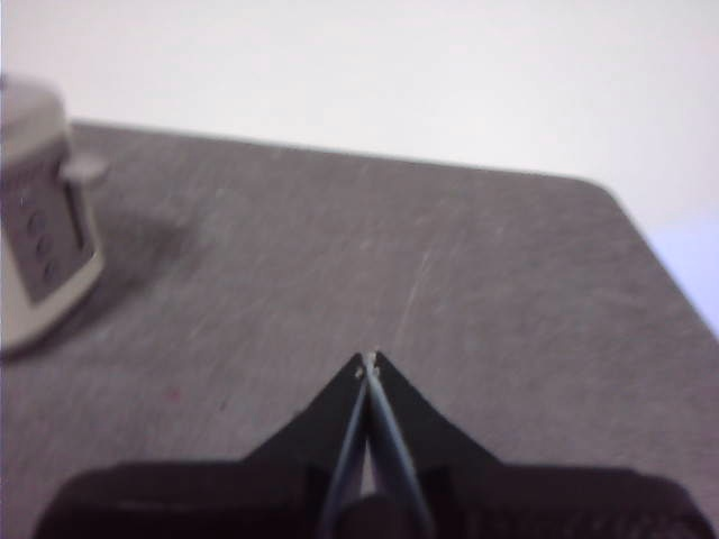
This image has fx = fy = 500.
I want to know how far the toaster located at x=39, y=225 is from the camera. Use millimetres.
358mm
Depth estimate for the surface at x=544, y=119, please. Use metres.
0.740m
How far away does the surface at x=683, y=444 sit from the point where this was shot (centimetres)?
37.2cm
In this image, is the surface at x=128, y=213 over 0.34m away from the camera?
yes
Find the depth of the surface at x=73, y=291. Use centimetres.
40.6cm
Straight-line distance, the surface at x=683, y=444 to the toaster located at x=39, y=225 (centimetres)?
48.9cm
